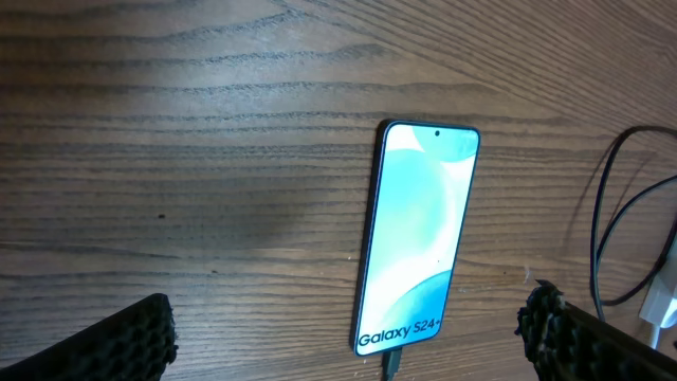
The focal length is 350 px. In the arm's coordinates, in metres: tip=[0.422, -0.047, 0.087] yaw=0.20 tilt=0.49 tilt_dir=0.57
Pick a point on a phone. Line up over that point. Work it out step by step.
Phone: at (426, 151)
Spot straight below the gripper: (254, 209)
Gap right in the image ≈ 0.102 m
Gap up in the image ≈ 0.024 m
Image right, in the arm's axes = (cos(yaw), sin(yaw)) = (cos(0.20), sin(0.20)) = (0.980, 0.199)
Image up, in the arm's axes = (-sin(yaw), cos(yaw)) = (-0.199, 0.980)
Move = gap right · image right + gap up · image up = 0.102 · (0.980, 0.199) + 0.024 · (-0.199, 0.980) = (0.095, 0.044) m
Target = tip + move = (0.422, -0.047) + (0.095, 0.044) = (0.517, -0.003) m
Length of the move = √(0.095² + 0.044²) = 0.105 m
Lined up before moving (within 0.02 m)? 0.105 ≥ 0.02, so no
